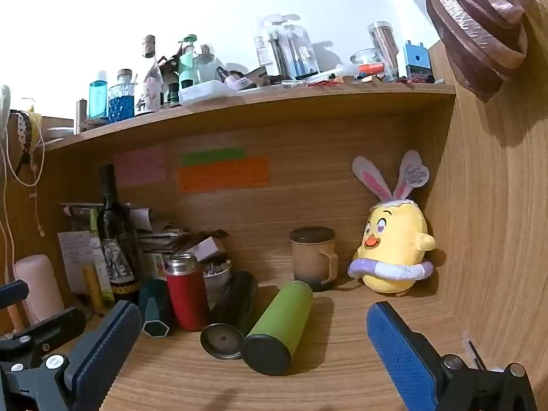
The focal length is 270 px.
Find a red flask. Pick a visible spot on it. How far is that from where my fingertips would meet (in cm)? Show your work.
Where the fingertips would meet: at (254, 303), depth ≈ 12.9 cm
Red flask: at (185, 290), depth ≈ 41.3 cm
Forward = object depth − fingertip depth = 41.3 − 12.9 = 28.4 cm
Right of the fingertips ≈ -10.6 cm
Down from the fingertips ≈ 6.2 cm
Distance = √(forward² + right² + down²) = √(28.4² + (-10.6)² + 6.2²) = 30.9 cm
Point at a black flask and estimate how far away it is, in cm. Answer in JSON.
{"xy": [233, 310], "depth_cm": 39.3}
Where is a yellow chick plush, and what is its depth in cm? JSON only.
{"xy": [393, 253], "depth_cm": 42.2}
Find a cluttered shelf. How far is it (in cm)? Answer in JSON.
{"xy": [257, 100], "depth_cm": 34.2}
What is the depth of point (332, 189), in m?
0.57
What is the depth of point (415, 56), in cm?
33.3
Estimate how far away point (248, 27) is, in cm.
51.5
